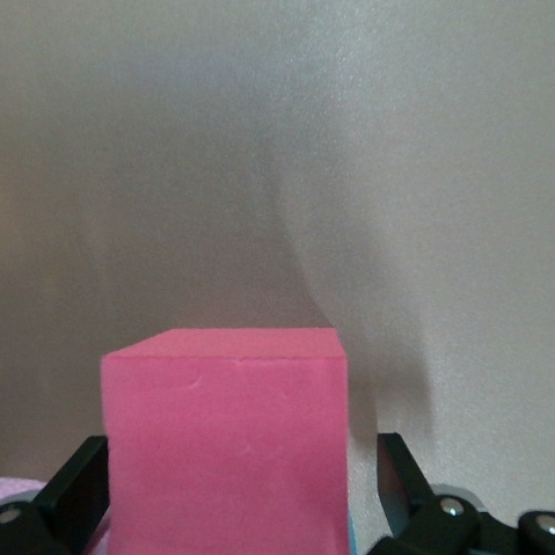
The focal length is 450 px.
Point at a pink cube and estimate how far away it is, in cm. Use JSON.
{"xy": [225, 421], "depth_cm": 10.9}
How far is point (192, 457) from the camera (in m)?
0.11
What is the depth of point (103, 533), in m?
0.13
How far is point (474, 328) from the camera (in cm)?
15.9
